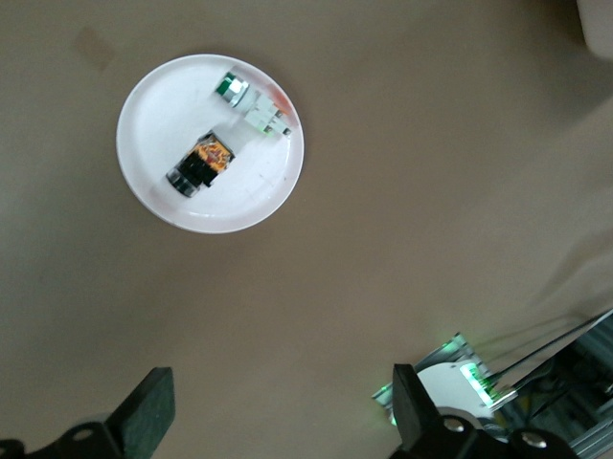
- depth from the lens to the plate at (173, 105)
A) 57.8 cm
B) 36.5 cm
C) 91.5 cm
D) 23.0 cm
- B)
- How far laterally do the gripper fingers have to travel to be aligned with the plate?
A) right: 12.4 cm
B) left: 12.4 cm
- B)
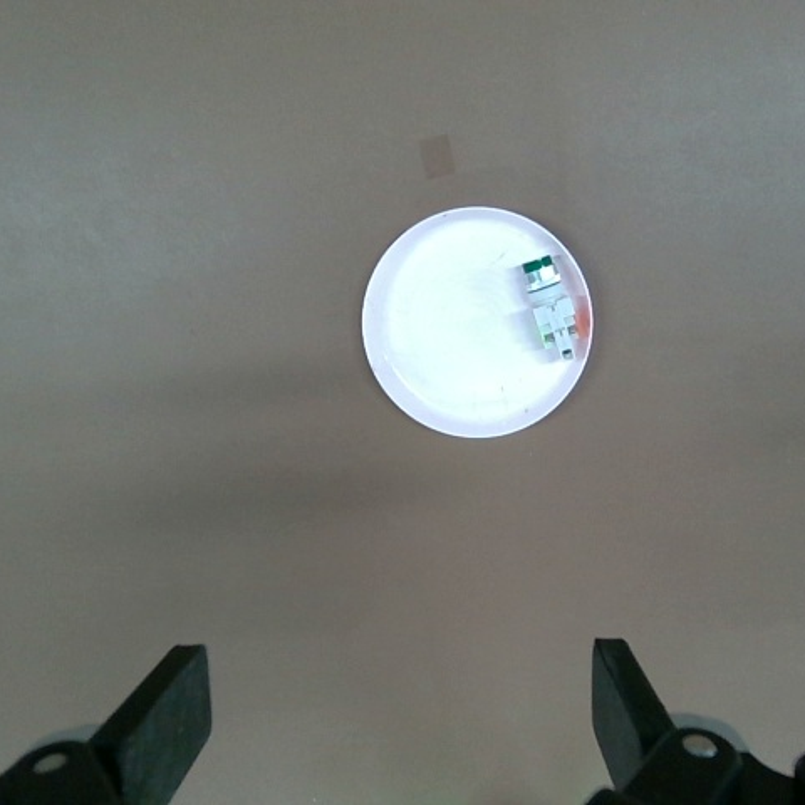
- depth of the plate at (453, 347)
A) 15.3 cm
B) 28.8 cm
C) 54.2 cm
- C)
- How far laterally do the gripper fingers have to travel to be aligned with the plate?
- right: 1.6 cm
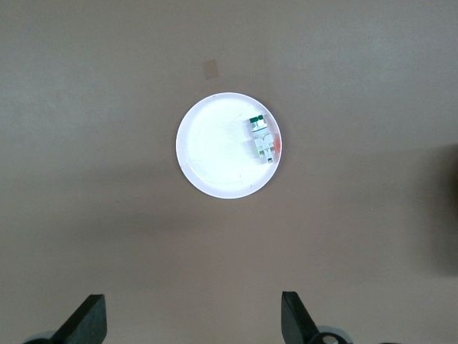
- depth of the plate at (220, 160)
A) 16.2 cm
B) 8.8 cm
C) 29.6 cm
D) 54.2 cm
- D)
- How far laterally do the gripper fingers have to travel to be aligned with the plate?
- right: 2.0 cm
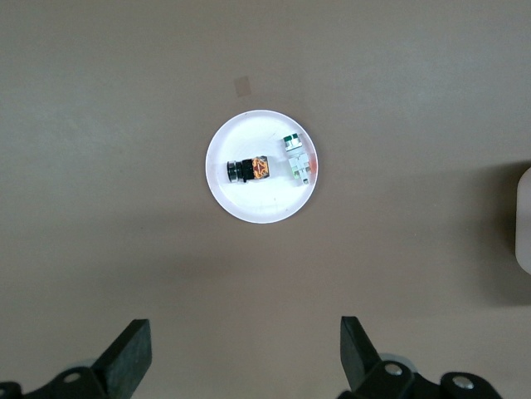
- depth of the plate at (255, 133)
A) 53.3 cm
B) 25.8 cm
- A)
